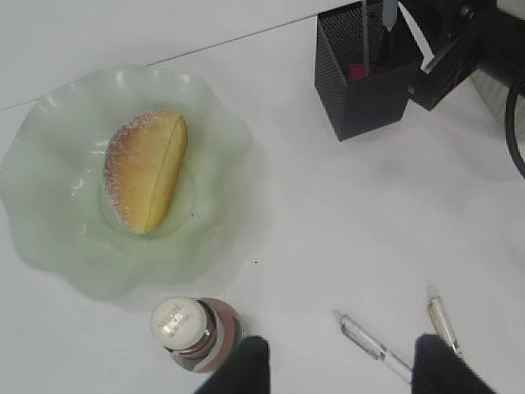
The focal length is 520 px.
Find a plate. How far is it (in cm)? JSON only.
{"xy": [68, 232], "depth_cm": 47.2}
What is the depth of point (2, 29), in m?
0.555
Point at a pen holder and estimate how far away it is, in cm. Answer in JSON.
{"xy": [360, 105], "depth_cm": 47.4}
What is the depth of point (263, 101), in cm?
54.6
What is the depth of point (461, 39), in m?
0.323
